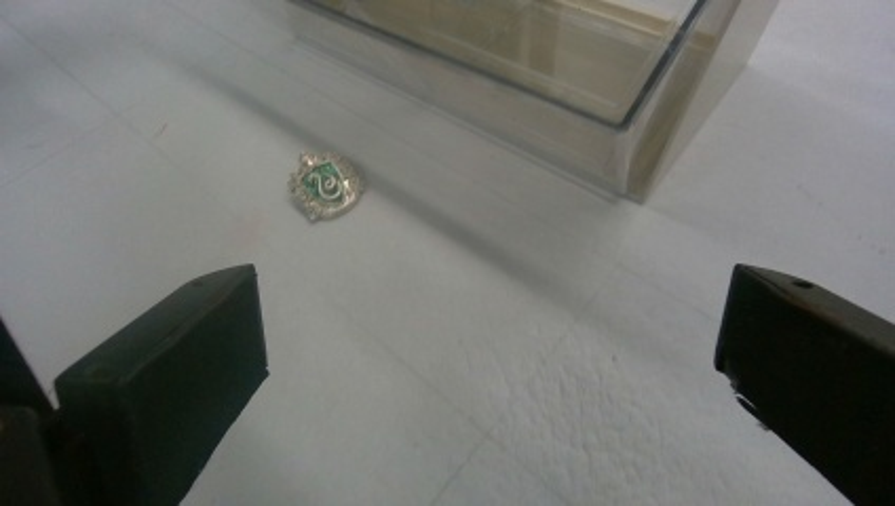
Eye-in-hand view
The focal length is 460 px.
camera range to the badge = 23.1 centimeters
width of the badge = 3.6 centimeters
